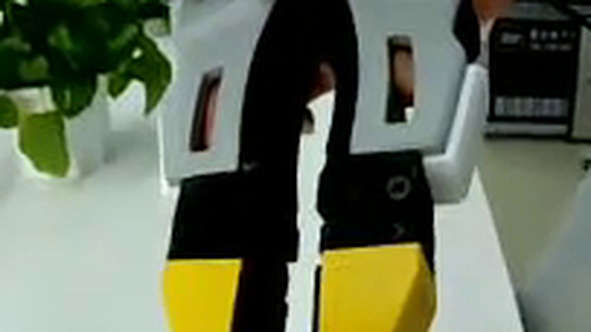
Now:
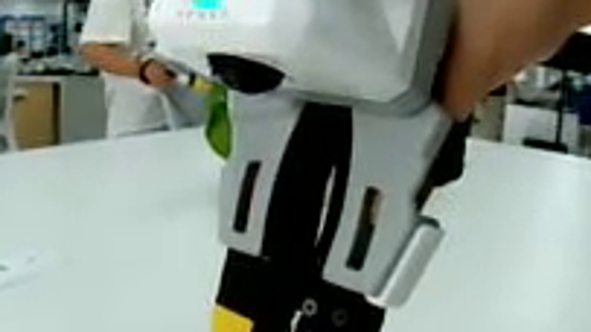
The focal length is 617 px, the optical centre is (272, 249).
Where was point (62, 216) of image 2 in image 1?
out of view
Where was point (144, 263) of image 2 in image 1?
out of view
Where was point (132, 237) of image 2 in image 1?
out of view
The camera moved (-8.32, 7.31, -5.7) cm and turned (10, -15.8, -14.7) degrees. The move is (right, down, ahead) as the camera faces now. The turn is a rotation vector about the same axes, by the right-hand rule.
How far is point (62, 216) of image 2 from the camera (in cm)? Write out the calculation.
Match in image 1: out of view, so can't triangulate
Estimated depth ≈ 75.3 cm
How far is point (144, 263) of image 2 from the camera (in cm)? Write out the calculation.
Match in image 1: out of view, so can't triangulate
Estimated depth ≈ 60.7 cm
